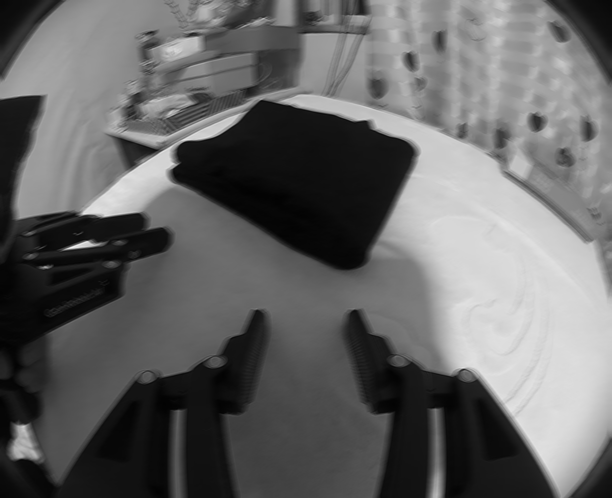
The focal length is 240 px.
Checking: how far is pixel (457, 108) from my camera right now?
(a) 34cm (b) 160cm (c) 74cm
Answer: (a)
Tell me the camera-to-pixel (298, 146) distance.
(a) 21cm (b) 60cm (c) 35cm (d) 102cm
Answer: (a)
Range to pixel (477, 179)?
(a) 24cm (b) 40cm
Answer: (a)
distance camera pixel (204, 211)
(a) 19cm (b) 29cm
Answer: (a)
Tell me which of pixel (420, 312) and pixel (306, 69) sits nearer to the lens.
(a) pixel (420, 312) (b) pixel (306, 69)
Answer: (a)
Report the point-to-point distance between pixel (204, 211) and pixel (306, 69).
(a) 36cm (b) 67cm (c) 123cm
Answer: (b)
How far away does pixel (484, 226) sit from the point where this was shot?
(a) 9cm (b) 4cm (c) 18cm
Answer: (c)
